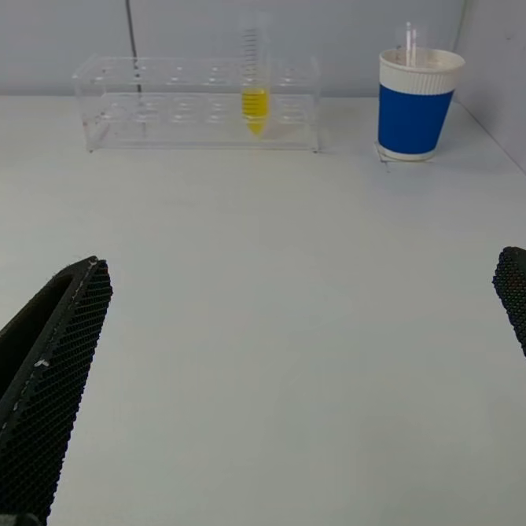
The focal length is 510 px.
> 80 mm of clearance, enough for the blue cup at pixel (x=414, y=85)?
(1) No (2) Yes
2
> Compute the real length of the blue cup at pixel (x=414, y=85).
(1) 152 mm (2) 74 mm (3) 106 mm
3
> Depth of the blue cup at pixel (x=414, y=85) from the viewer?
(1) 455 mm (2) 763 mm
1
